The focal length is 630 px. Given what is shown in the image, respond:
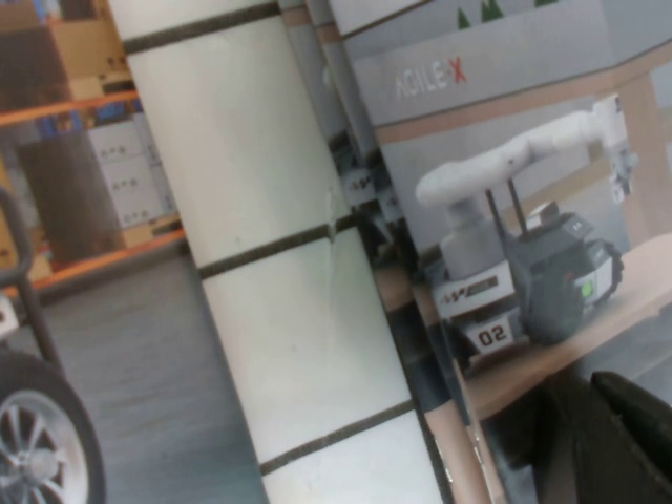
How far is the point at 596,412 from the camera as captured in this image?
0.310 feet

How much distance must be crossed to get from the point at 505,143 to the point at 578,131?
0.014 meters

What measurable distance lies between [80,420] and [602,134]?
3.92 inches

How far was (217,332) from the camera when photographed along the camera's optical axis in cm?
11.6

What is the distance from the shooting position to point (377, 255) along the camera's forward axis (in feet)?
0.406

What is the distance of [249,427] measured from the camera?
12.1cm

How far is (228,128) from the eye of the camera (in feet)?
0.374

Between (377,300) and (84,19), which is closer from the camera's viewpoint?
(84,19)

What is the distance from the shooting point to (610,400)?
0.099 m

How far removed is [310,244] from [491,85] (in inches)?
1.69

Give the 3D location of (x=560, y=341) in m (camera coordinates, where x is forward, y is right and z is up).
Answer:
(0.119, 0.043, -0.015)

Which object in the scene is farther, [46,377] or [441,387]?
[441,387]

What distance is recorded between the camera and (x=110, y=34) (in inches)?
4.05

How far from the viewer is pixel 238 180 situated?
0.380 ft

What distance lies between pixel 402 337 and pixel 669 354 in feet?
0.176

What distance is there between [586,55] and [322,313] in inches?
2.58

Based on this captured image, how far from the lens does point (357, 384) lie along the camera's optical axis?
0.127 meters

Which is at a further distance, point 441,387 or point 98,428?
point 441,387

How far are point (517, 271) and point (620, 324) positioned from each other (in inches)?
1.01

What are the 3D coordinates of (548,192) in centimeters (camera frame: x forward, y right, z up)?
(11.3, 3.8, 1.2)

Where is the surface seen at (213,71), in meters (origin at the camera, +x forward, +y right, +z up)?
(0.112, -0.021, 0.033)
